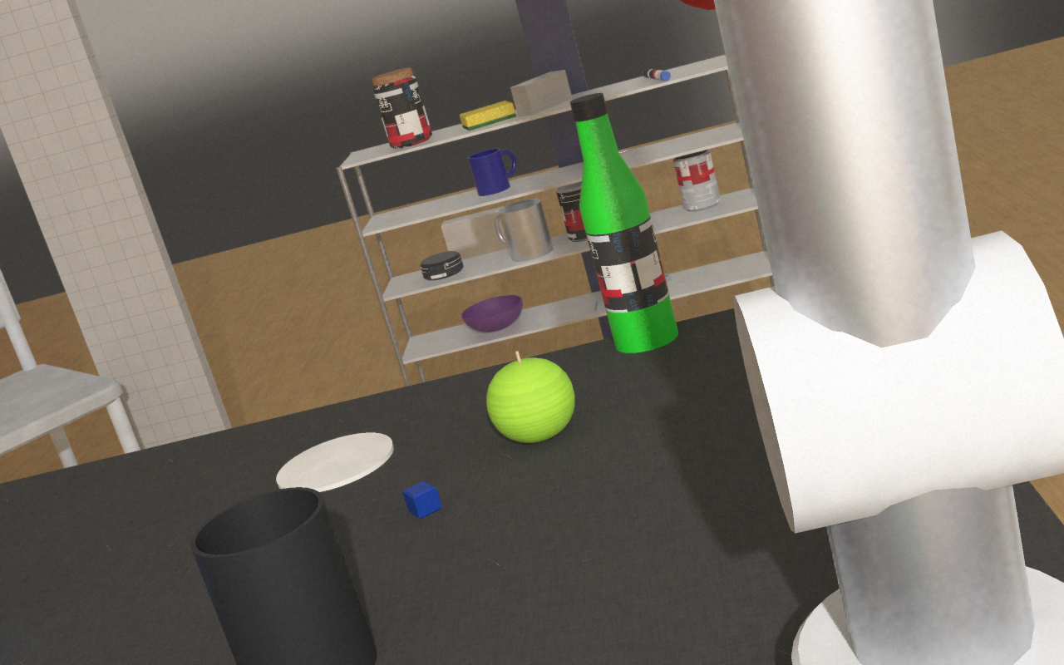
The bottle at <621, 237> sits 110.9 cm from the camera.
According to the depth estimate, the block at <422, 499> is 93.1 cm from the camera.
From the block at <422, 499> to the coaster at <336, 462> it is 16.8 cm.
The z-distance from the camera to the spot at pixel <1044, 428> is 49.8 cm.
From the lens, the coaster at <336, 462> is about 107.5 cm away.
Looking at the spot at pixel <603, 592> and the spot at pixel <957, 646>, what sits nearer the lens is the spot at pixel <957, 646>.
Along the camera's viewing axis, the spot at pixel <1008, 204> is 339.2 cm out.
